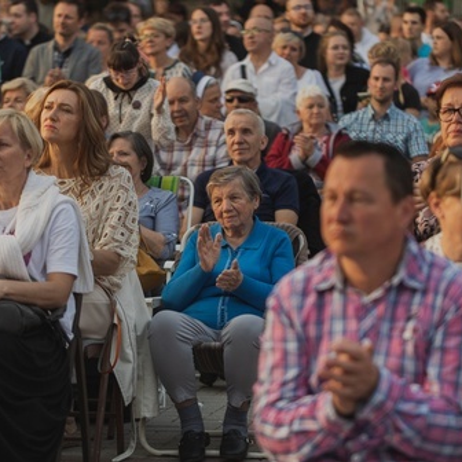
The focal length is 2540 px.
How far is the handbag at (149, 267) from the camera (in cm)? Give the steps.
Edge pixels: (140, 238), (159, 292)
Physical span ≈ 31.7 cm
Span in the image = √((159 - 140)² + (292 - 238)²) = 57 px
Depth = focal length · physical span / span in the image = 2540 · 31.7 / 57 = 1412.6 cm
